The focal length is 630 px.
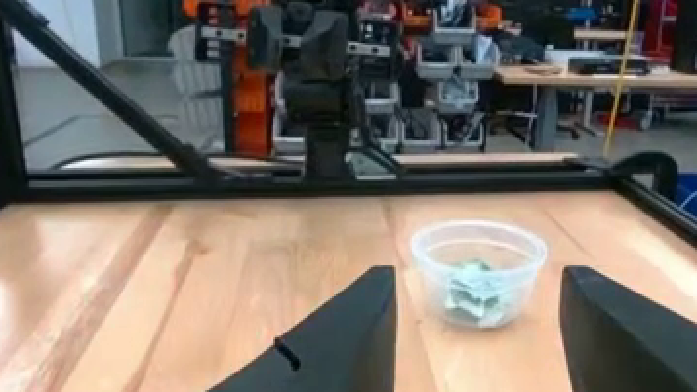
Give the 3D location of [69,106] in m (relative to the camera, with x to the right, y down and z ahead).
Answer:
(-1.750, -0.571, 4.187)

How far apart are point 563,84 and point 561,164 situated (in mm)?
1427

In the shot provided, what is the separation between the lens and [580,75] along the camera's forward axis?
2.187 m

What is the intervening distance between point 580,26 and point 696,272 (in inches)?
123.54

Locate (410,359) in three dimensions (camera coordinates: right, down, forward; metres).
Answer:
(0.044, 0.112, 0.432)

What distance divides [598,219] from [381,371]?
65.0cm

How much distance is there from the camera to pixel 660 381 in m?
0.068

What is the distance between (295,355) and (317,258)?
52.0 cm

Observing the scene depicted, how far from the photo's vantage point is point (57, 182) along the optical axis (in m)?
0.752

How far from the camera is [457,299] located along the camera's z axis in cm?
46.3

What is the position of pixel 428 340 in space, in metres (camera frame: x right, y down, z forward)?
(0.059, 0.104, 0.455)

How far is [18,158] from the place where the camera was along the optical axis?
728 mm

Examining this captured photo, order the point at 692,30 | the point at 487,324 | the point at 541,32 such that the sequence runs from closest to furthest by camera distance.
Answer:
the point at 487,324
the point at 692,30
the point at 541,32

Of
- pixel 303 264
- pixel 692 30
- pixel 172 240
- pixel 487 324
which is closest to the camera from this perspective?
pixel 487 324

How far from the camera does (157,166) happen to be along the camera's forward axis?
80.7 cm

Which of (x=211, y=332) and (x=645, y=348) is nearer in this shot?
(x=645, y=348)

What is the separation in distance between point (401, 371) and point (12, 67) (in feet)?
1.805

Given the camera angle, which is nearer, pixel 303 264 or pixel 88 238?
pixel 303 264

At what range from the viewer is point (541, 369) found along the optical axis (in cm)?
41.7

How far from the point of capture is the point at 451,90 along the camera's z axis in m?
2.171

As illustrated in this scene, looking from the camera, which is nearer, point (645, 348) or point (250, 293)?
point (645, 348)

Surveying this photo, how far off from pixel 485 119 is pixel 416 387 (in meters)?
1.976

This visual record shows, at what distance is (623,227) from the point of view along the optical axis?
25.89 inches
